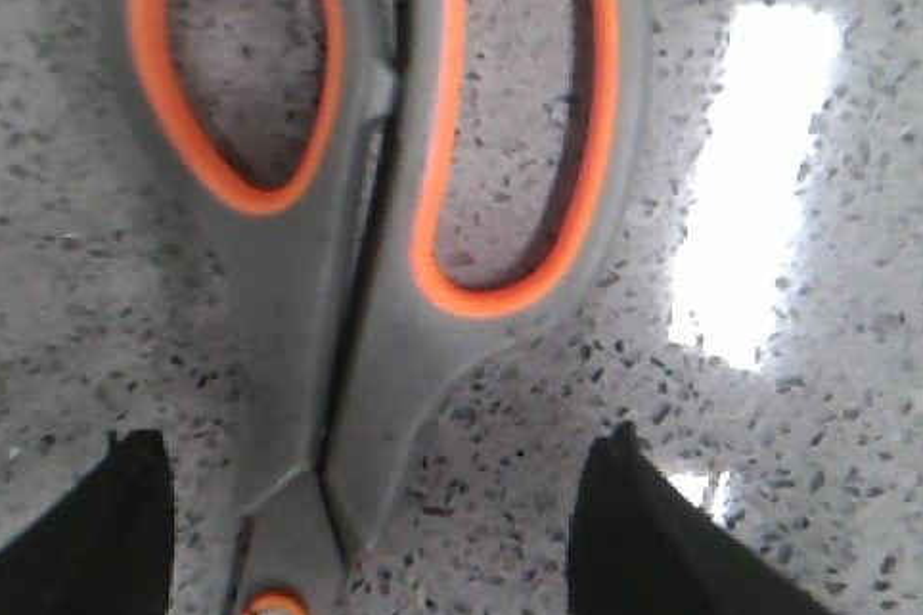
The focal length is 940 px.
Prompt: need to line up on the scissors, how much each way
I need it in cm. Say it as you would aloud.
Response: Left: zero centimetres and up: one centimetre.

Prompt: How far is the scissors from where the picture was taken in cm? Say it as you would aloud.
Response: Fourteen centimetres.

